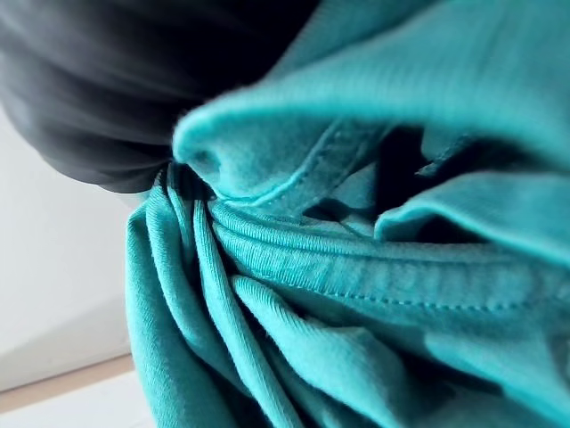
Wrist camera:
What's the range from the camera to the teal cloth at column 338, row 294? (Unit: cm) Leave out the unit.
6.0
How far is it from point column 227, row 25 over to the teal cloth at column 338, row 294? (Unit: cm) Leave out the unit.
5.3
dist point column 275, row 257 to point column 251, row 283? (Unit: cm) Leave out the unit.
0.9
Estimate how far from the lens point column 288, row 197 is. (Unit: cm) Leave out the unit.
6.2
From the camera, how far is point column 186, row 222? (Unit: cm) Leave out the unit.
7.1
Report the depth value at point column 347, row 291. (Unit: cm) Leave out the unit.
5.8
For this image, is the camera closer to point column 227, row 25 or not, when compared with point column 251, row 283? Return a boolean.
True
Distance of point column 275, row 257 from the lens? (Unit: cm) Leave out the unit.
6.3
